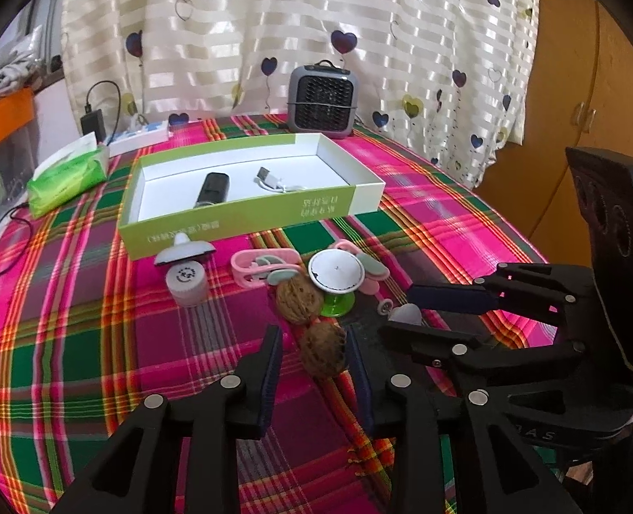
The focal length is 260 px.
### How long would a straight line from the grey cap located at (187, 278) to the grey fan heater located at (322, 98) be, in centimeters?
Approximately 37.4 centimeters.

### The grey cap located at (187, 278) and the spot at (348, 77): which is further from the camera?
The spot at (348, 77) is the more distant one.

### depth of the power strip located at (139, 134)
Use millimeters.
About 338 millimeters.

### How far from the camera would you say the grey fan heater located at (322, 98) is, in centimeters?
Approximately 37.7 centimeters.

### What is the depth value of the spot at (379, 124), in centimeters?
Roughly 61.6 centimeters from the viewpoint.

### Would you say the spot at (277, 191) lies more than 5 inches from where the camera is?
Yes.

